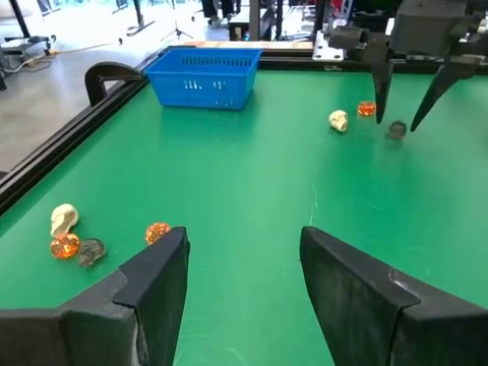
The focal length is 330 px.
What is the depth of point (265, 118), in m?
0.449
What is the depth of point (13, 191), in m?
0.342
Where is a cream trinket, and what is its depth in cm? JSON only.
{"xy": [65, 218], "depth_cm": 29.6}
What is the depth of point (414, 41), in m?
0.295
